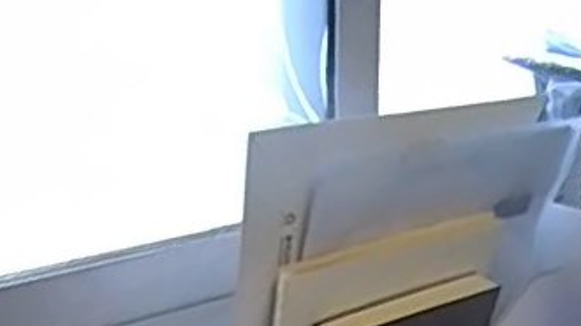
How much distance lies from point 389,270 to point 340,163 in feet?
0.275

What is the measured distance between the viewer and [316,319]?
55.7cm

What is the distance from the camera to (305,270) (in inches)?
21.85

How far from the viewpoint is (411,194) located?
58.3cm

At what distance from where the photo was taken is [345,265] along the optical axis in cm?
56.9

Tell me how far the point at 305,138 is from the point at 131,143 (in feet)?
1.297

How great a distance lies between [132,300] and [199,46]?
271 millimetres

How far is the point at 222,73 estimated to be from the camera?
0.875m

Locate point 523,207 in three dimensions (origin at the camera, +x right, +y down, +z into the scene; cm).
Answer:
(16.0, 3.0, 67.1)

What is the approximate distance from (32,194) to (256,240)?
1.415 ft

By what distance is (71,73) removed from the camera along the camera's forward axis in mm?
841

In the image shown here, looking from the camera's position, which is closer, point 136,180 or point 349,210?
point 349,210

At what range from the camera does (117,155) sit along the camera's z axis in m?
0.910

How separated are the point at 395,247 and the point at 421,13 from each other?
0.246 m

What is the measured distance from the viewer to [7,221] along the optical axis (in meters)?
0.932

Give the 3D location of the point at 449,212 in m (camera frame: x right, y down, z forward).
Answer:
(0.100, 0.031, 0.613)

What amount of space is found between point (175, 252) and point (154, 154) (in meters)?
0.272

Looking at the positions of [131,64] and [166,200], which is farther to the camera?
[166,200]

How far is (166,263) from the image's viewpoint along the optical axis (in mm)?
666

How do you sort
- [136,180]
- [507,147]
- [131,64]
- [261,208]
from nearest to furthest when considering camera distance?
1. [261,208]
2. [507,147]
3. [131,64]
4. [136,180]

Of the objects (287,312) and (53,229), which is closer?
(287,312)

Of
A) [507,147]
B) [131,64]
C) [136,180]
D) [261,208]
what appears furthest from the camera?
[136,180]

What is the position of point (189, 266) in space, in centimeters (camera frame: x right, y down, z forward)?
(-6.8, 7.0, 67.6)
